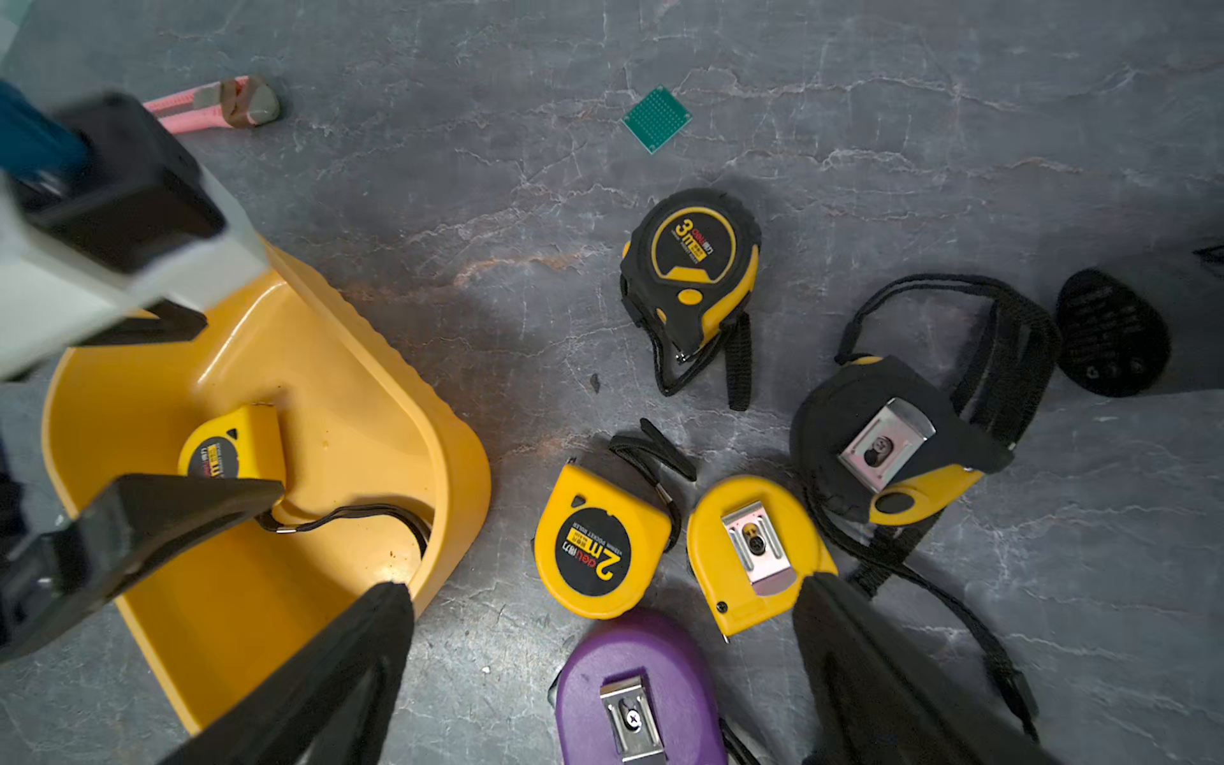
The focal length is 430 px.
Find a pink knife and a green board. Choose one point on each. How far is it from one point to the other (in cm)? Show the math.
Pink knife: pixel (211, 100), depth ≈ 32.3 cm
Green board: pixel (656, 120), depth ≈ 25.1 cm
Gap across the image ≈ 33.2 cm
Depth gap = 32.3 − 25.1 = 7.2 cm
Total distance = √(gap across the image² + depth gap²) = √(33.2² + 7.2²) = 34.0 cm
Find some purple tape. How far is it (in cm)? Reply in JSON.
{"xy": [636, 688], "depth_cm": 18.0}
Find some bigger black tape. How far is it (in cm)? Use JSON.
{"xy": [887, 449], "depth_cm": 17.0}
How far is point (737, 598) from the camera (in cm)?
18.4
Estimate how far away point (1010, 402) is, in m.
0.188
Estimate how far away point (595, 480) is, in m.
0.204
